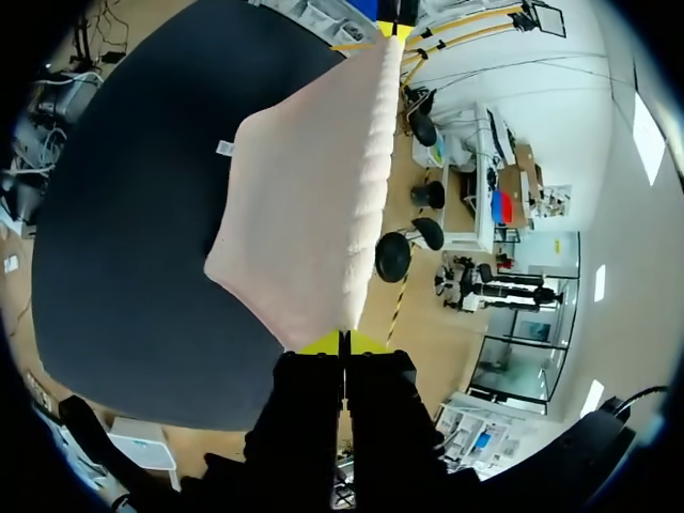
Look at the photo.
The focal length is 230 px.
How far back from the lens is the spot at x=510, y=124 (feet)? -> about 5.7 ft
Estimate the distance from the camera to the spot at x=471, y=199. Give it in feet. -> about 8.7 ft
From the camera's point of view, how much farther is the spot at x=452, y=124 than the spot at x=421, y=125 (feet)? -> about 2.4 ft
